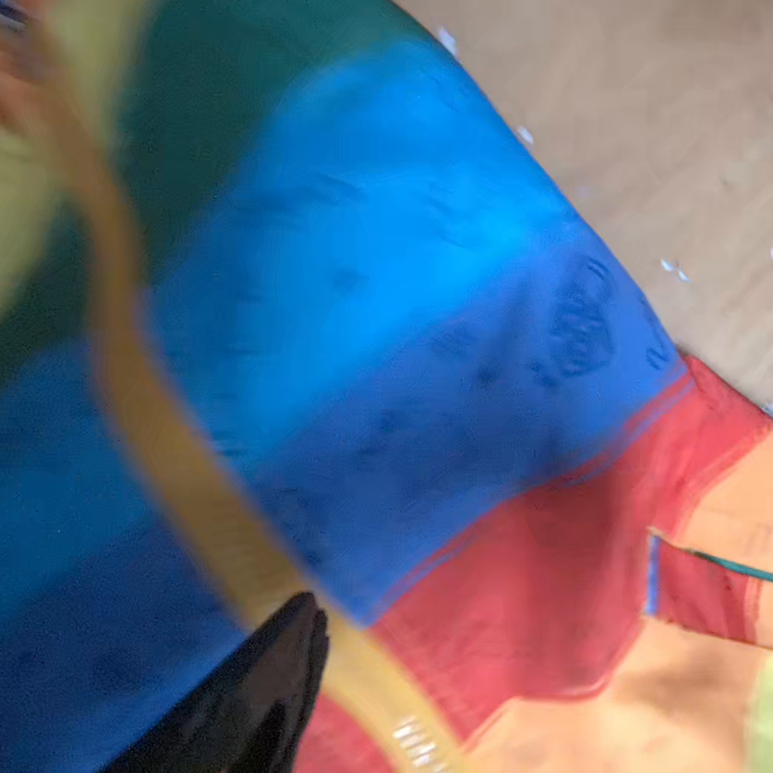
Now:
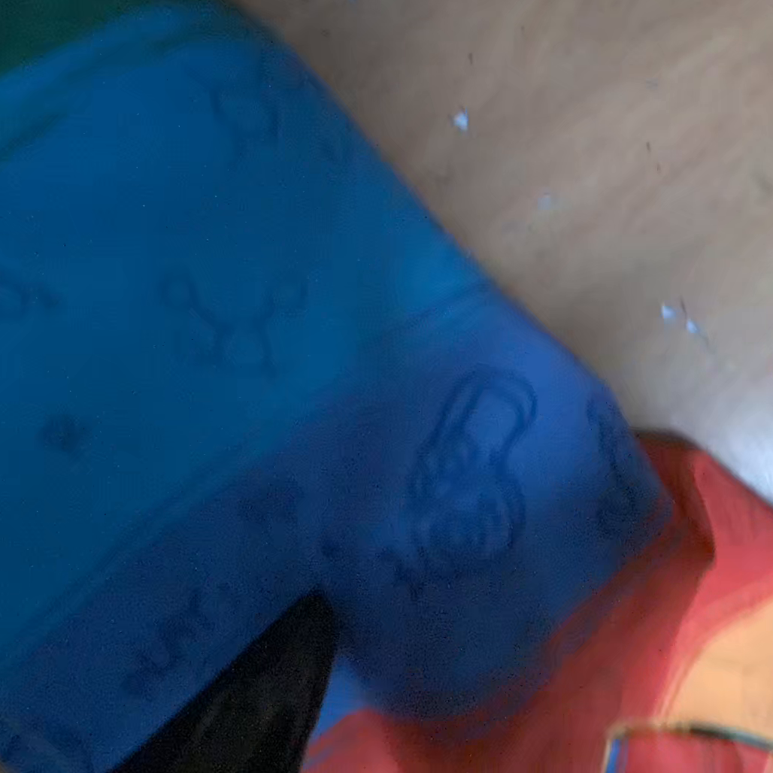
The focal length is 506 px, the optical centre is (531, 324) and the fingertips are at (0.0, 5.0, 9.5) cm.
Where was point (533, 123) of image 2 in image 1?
[575, 139]
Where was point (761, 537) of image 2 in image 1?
[737, 415]
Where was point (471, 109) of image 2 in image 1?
[533, 129]
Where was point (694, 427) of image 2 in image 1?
[690, 342]
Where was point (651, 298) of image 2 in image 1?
[655, 256]
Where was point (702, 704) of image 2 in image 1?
[701, 539]
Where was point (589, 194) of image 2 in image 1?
[613, 186]
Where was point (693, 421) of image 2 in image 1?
[689, 338]
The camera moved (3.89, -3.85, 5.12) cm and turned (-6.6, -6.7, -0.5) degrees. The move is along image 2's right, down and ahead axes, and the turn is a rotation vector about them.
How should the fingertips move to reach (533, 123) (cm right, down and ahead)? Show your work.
Match in image 1: (575, 139)
Lens distortion: small
With the camera's turn undone = (575, 139) rotated by (6.6, 6.7, 0.5) degrees = (641, 66)
Shift in x = 641 − 533 = 108 px
Pixels from centre = 641 − 531 = 110 px
Depth = (focal length × move right − pixels from centre × move ahead) / shift = (506 × 3.89 − 110 × 5.12) / 108 = (1968.34 − 563.2) / 108 = 1405.14 / 108 = 13.0 cm
Right of the camera ≈ 0.1 cm
Down from the camera ≈ -4.9 cm
Offset = (right, down, depth) − fingertips = (0.1, -4.9, 13.0) − (0.0, 5.0, 9.5) = (0.1, -9.9, 3.5) cm
Between the fingers? no
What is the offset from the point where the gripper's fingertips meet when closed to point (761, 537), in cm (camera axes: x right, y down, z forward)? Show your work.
Match in image 1: (737, 415)
Lens distortion: small
With the camera's turn undone = (737, 415) rotated by (6.6, 6.7, 0.5) degrees = (806, 361)
Shift in y = 361 − 537 = -176 px
Pixels from centre = 361 − 324 = 37 px
Depth = (focal length × move down − pixels from centre × move ahead) / shift = (506 × (-3.85) − 37 × 5.12) / (-176) = (-1948.1 − 189.44) / (-176) = -2137.54 / (-176) = 12.1 cm
Right of the camera ≈ 5.6 cm
Down from the camera ≈ 4.8 cm
Offset = (right, down, depth) − fingertips = (5.6, 4.8, 12.1) − (0.0, 5.0, 9.5) = (5.6, -0.2, 2.6) cm
Between the fingers? no
